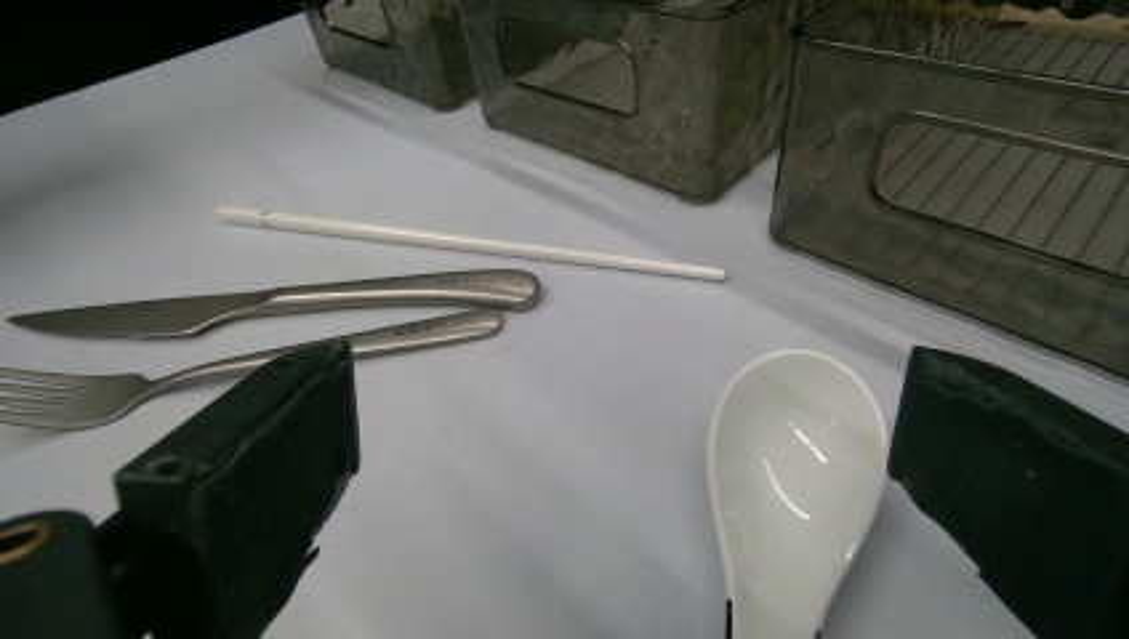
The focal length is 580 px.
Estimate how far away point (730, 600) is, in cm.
12.5
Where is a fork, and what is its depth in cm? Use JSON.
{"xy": [49, 400], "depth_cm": 20.7}
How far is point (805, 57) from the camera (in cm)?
17.2
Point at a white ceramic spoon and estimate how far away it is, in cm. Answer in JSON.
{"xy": [797, 429], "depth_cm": 14.8}
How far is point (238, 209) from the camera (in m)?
0.291
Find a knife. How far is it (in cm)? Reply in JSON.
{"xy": [504, 288], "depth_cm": 21.6}
